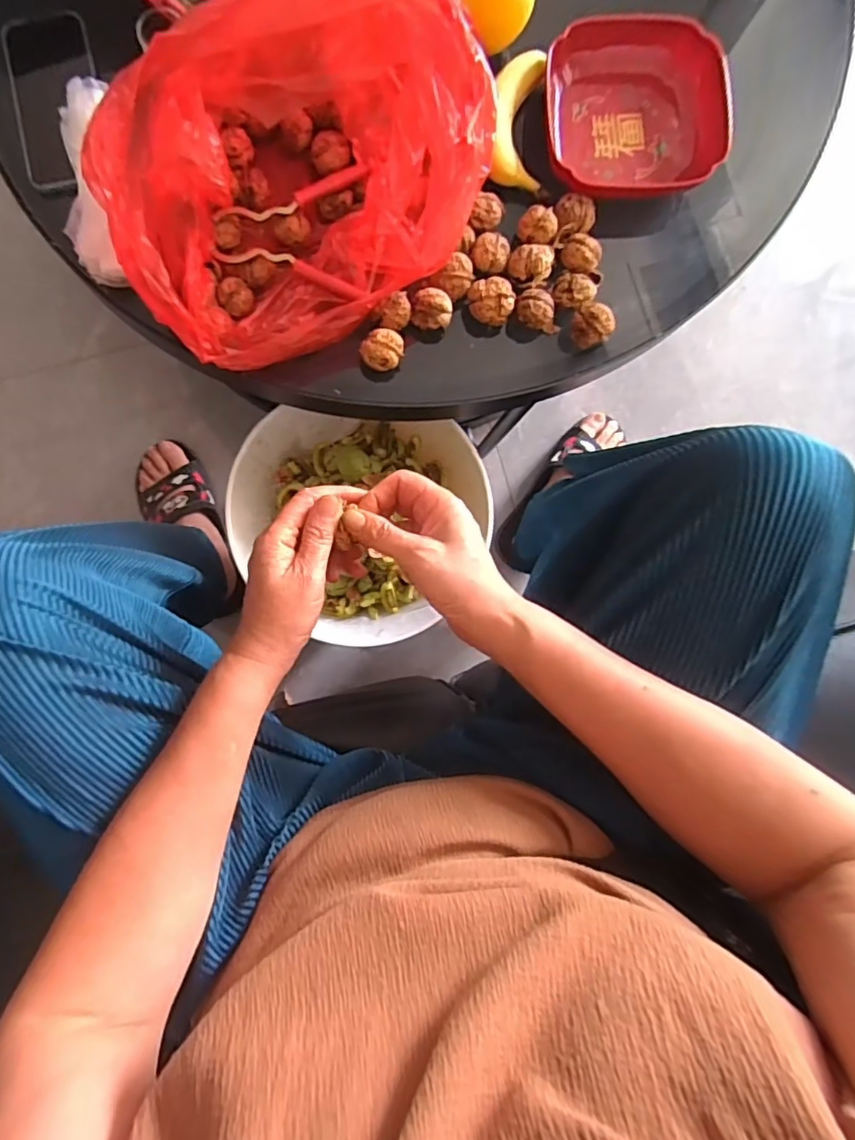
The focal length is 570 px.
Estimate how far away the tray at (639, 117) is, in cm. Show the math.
Opposite edges: (545, 106), (732, 106)
Real span ≈ 16.7 cm
Apparent span = 732 - 545 = 187 px
Distance from the camera = focal length × real span / apparent span = 570 × 16.7 / 187 = 50.9 cm
